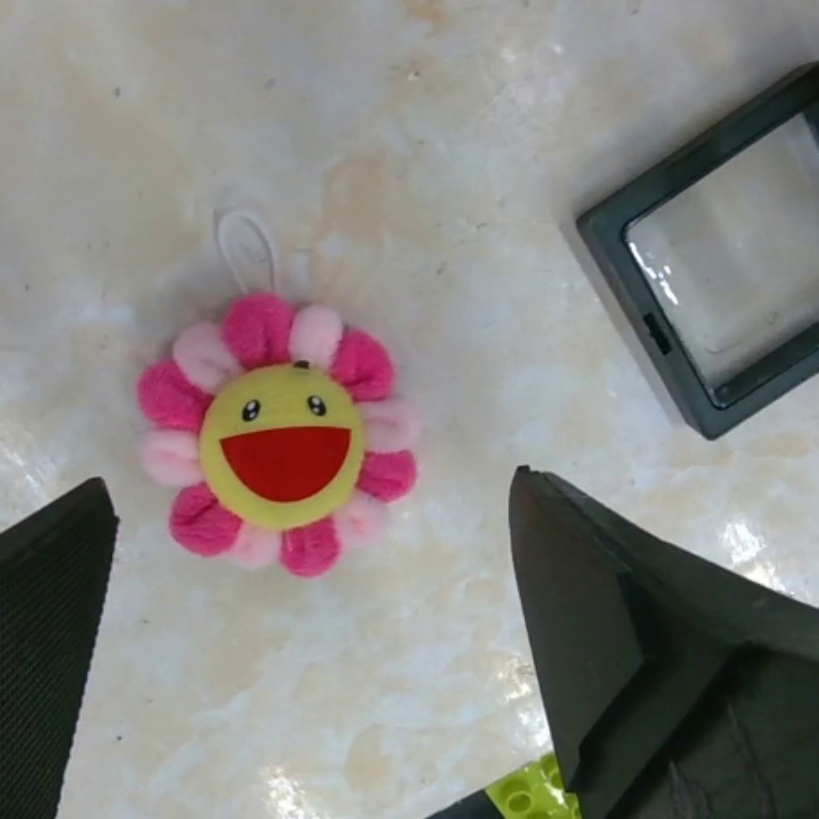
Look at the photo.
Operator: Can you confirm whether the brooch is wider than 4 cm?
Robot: Yep.
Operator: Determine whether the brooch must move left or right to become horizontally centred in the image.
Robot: right
